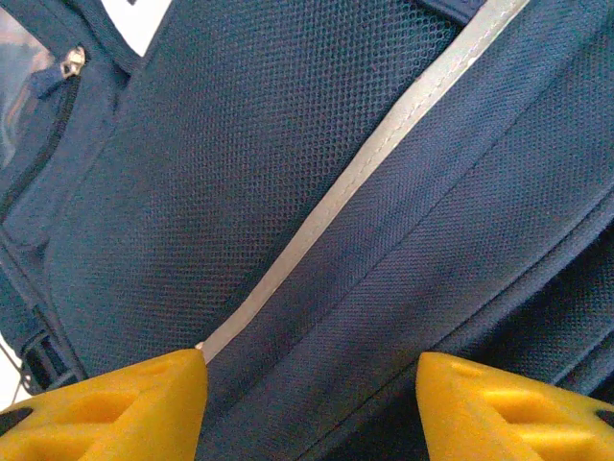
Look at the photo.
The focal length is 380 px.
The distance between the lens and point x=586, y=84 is 3.4 inches.
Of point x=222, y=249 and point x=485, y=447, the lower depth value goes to point x=485, y=447.
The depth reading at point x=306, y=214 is 4.2 inches.
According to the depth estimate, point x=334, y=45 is 3.8 inches from the camera.
